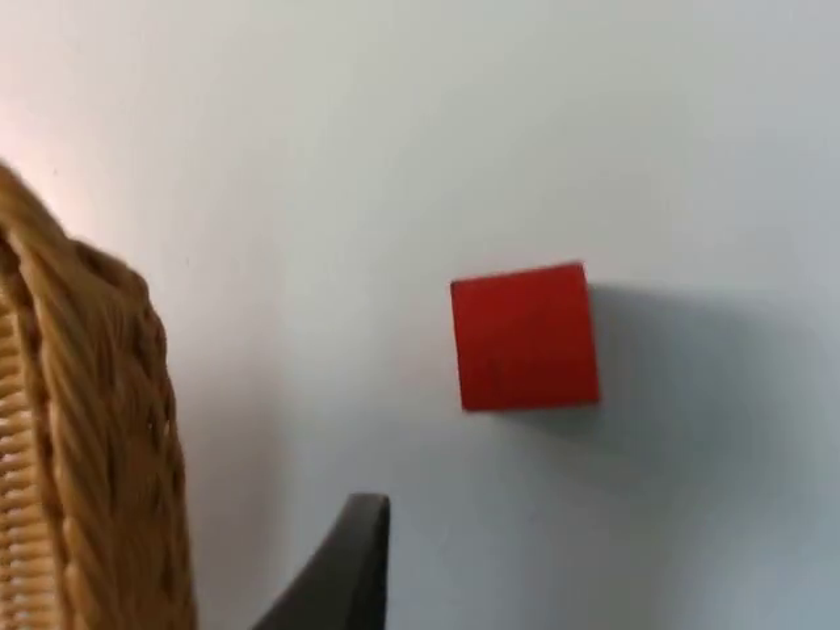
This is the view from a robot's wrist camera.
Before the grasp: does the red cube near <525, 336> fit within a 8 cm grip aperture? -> yes
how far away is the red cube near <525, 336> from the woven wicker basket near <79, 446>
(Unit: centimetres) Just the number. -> 15.2
